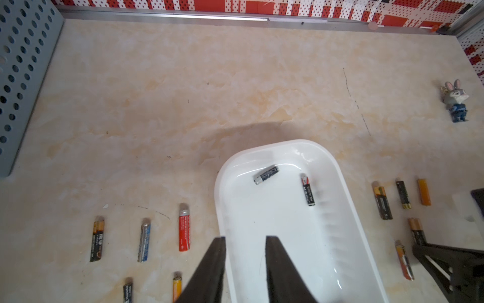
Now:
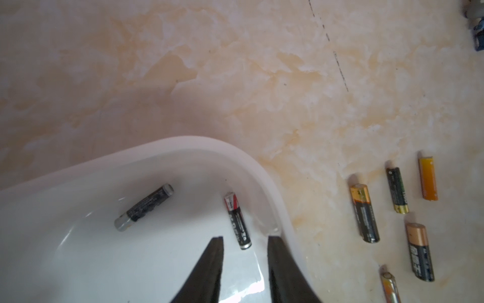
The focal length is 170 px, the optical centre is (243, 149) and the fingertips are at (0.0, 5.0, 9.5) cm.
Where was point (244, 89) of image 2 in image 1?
[314, 127]
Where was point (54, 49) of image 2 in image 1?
[235, 101]
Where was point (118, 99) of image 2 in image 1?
[258, 124]
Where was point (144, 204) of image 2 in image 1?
[268, 173]
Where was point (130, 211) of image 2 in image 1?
[262, 175]
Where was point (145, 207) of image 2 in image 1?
[268, 174]
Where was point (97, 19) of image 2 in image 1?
[251, 91]
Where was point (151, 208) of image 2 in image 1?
[270, 176]
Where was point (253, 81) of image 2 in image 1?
[319, 124]
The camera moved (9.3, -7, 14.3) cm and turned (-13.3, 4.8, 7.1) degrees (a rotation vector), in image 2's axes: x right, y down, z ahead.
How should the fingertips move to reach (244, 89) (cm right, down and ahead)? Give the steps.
Match in image 1: (314, 127)
Lens distortion: small
Corrected for the turn = (314, 127) rotated by (13.3, -4.8, -7.1) degrees = (296, 78)
Shift in x = 296 - 244 = 52 px
Pixels from centre = 296 - 243 = 53 px
Depth = (focal length × move right - pixels from centre × move ahead) / shift = (170 × 9.3 - 53 × 14.3) / 52 = (1581 - 757.9) / 52 = 823.1 / 52 = 15.8 cm
Right of the camera ≈ 0.1 cm
Down from the camera ≈ -5.2 cm
Offset = (right, down, depth) - fingertips = (0.1, -5.2, 15.8) - (0.0, 5.0, 9.5) = (0.1, -10.2, 6.3) cm
Between the fingers? no
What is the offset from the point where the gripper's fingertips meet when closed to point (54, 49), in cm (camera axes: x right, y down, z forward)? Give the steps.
Match in image 1: (235, 101)
Lens distortion: small
Corrected for the turn = (235, 101) rotated by (13.3, -4.8, -7.1) degrees = (210, 56)
Shift in x = 210 - 54 = 156 px
Pixels from centre = 210 - 243 = -33 px
Depth = (focal length × move right - pixels from centre × move ahead) / shift = (170 × 9.3 - (-33) × 14.3) / 156 = (1581 - (-471.9)) / 156 = 2052.9 / 156 = 13.2 cm
Right of the camera ≈ -14.8 cm
Down from the camera ≈ -7.4 cm
Offset = (right, down, depth) - fingertips = (-14.8, -7.4, 13.2) - (0.0, 5.0, 9.5) = (-14.8, -12.4, 3.7) cm
Between the fingers? no
